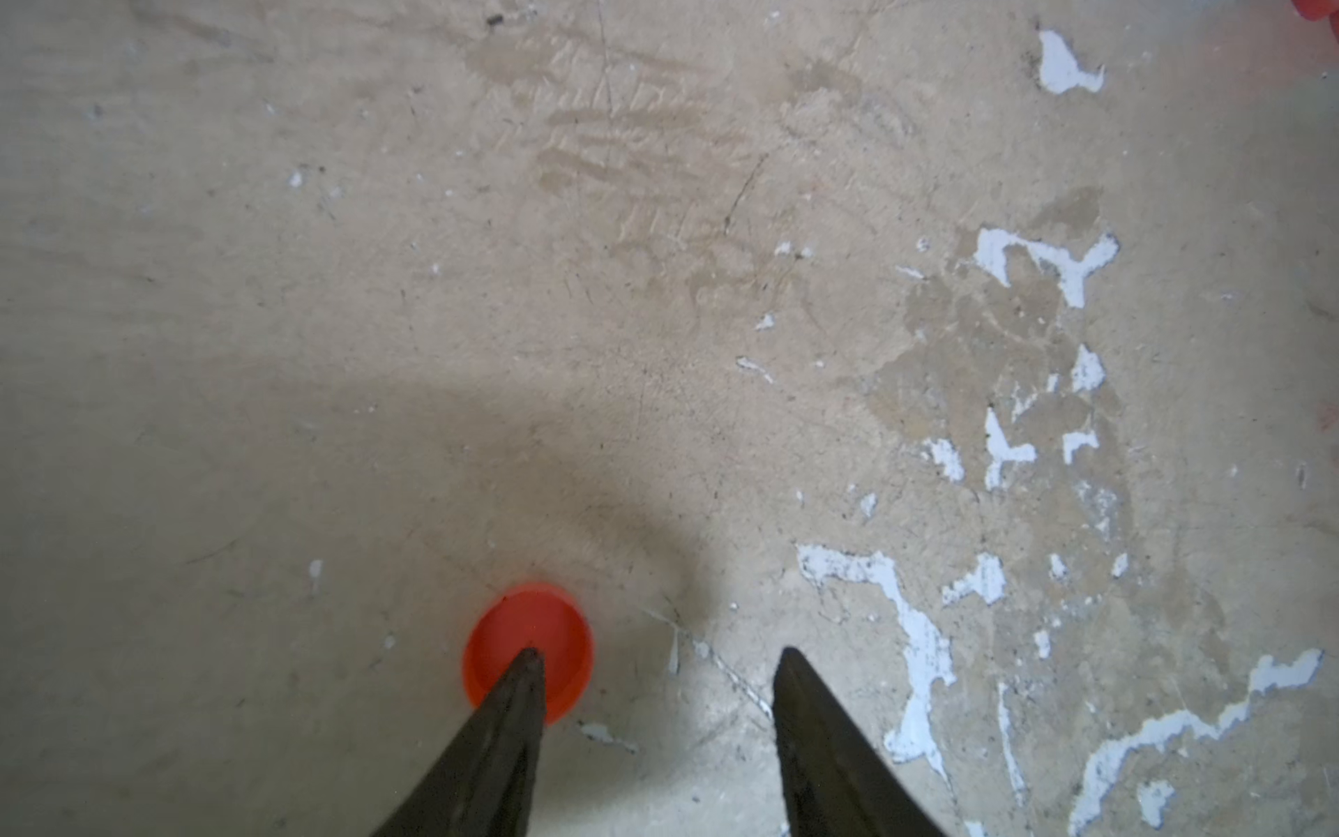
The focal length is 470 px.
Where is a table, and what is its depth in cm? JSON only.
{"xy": [362, 254], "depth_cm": 10.1}
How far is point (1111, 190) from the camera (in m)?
0.16
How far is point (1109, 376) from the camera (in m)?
0.15
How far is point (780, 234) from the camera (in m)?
0.13
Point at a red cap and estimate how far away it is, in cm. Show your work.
Position in the image: (528, 621)
Endpoints: (468, 636), (594, 663)
Apparent span = √((594 - 468)² + (663 - 636)²) = 129 px
Actual span ≈ 2.7 cm
Distance from the camera = focal length · actual span / apparent span = 470 · 2.7 / 129 = 9.8 cm
